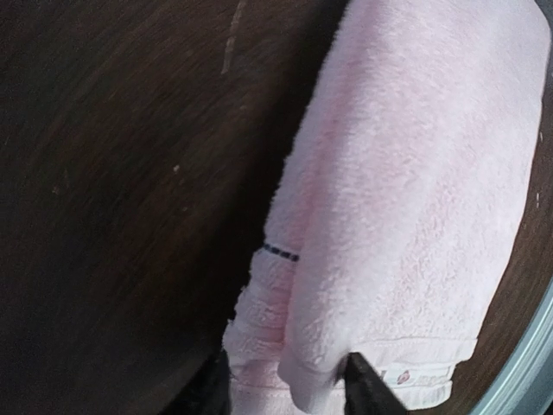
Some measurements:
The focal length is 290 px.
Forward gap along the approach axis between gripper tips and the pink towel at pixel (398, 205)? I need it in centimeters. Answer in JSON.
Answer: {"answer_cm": 1.4}
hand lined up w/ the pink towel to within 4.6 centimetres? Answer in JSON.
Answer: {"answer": false}
